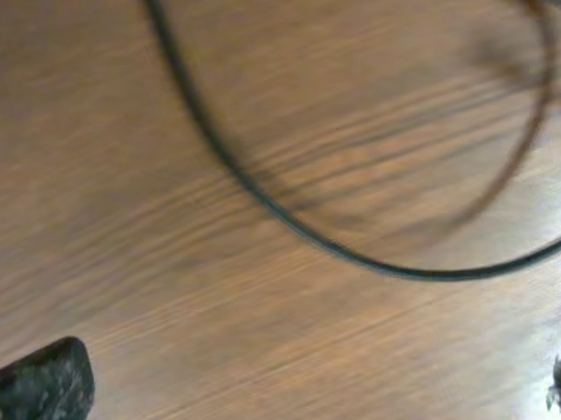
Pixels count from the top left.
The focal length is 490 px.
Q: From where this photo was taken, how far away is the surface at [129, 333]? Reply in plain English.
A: Along the camera's viewing axis, the surface at [129, 333] is 25.1 cm out.
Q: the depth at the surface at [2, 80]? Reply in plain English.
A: From where the picture was taken, the surface at [2, 80] is about 23.3 cm away.
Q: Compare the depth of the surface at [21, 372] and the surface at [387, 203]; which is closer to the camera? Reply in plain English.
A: In this photo, of the surface at [21, 372] and the surface at [387, 203], the one closer to the camera is the surface at [21, 372].
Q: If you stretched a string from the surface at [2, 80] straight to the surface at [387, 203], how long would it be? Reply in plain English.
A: The 3D distance between the surface at [2, 80] and the surface at [387, 203] comes to 18.7 cm.
